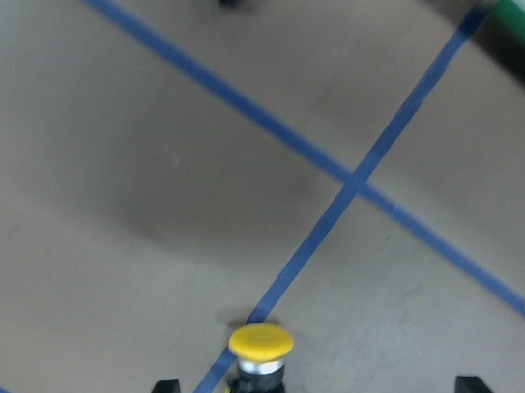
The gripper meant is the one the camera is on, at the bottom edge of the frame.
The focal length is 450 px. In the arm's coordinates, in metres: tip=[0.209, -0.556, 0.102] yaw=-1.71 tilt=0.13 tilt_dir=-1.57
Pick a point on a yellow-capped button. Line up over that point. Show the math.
Yellow-capped button: at (264, 342)
Spot straight below the gripper: (275, 303)
Gap right in the image ~ -0.008 m
Gap up in the image ~ -0.021 m
Image right, in the arm's axes = (cos(yaw), sin(yaw)) = (cos(-1.71), sin(-1.71)) = (-0.139, -0.990)
Image up, in the arm's axes = (-sin(yaw), cos(yaw)) = (0.990, -0.139)
Move = gap right * image right + gap up * image up = -0.008 * (-0.139, -0.990) + (-0.021) * (0.990, -0.139) = (-0.020, 0.011) m
Goal = tip + move = (0.209, -0.556) + (-0.020, 0.011) = (0.189, -0.545) m
Length of the move = sqrt((-0.020)**2 + 0.011**2) = 0.023 m
Lined up before the move (within 0.02 m)? 0.023 >= 0.02, so no
